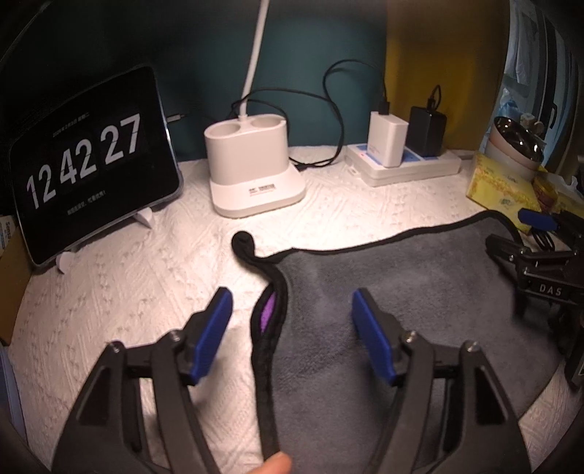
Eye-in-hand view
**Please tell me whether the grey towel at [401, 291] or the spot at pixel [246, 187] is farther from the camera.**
spot at pixel [246, 187]

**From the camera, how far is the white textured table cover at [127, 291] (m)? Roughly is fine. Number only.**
0.15

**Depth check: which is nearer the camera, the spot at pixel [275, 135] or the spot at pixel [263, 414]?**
spot at pixel [263, 414]

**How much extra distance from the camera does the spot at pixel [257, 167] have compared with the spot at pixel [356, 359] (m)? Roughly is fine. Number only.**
0.12

